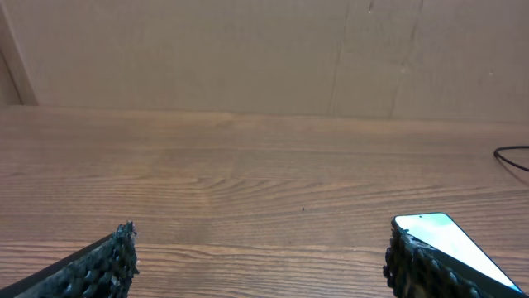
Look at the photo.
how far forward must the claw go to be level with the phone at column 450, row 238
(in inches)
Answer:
6.3 in forward.
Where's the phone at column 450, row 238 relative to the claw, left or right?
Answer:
It's right for the phone at column 450, row 238.
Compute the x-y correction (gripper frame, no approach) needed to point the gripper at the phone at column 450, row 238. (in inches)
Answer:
Go 8.5 in right and 6.1 in down.
